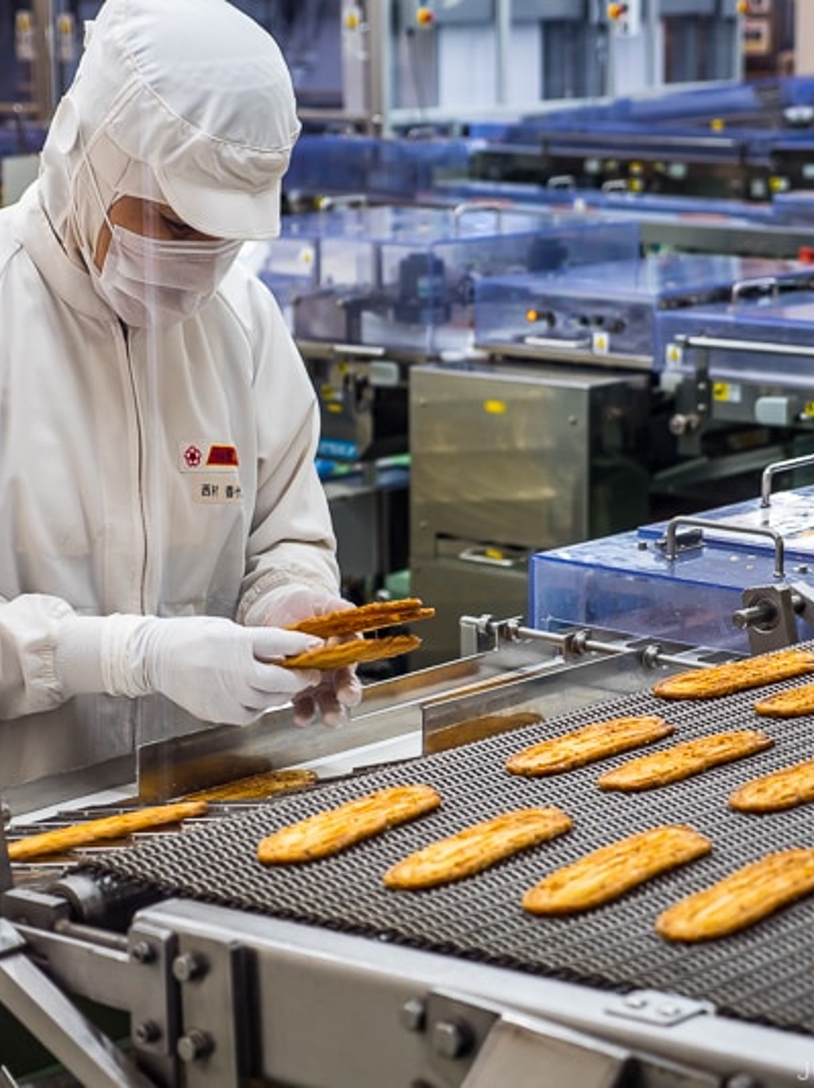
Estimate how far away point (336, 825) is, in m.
1.682
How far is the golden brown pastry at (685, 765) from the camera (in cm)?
184.5
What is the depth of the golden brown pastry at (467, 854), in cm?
162.8
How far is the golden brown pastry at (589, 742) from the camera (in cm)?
189.7
